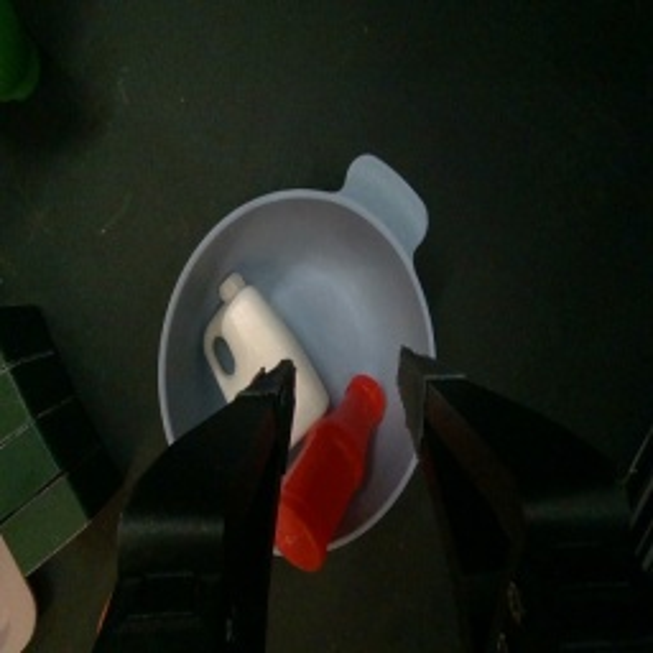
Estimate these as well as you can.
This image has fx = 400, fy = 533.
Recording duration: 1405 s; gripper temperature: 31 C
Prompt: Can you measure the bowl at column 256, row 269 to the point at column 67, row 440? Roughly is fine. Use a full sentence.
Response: In the real scene, the bowl at column 256, row 269 and the point at column 67, row 440 are separated by 11 centimetres, point to point.

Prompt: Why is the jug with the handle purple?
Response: The jug with the handle isn't purple; it's white.

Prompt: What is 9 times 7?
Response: Nine times seven is 63.

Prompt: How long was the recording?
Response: 1405 seconds

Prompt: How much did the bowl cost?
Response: Can't tell from the photo.

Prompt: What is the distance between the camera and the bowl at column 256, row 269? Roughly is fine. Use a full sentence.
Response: From where the picture was taken, the bowl at column 256, row 269 is about 19 centimetres away.

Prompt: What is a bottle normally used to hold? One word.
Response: Liquid

